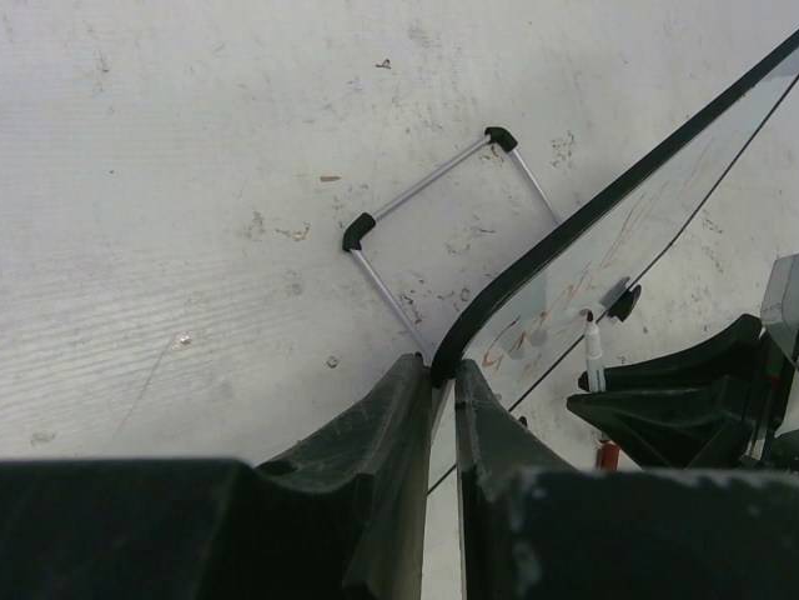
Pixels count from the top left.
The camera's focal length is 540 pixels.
To be in line with the white marker, the fingertips should slide nine centimetres right.
Depth-wise, along the approach, the white marker lies in front of the fingers by twelve centimetres.
